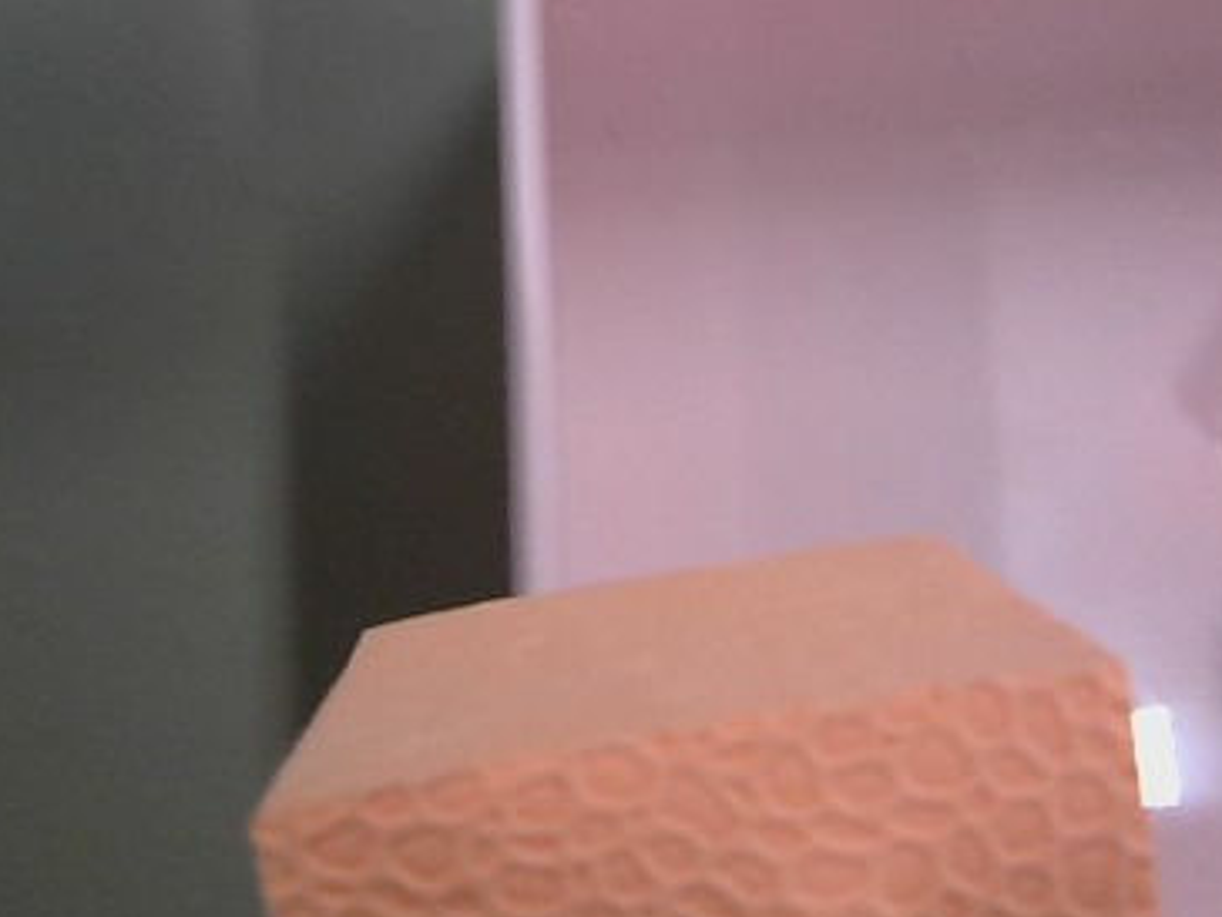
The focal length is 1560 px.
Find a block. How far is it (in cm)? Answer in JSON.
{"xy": [807, 794], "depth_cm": 11.6}
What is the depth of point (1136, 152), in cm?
36.6
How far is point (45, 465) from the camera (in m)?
0.336
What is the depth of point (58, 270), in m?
0.340
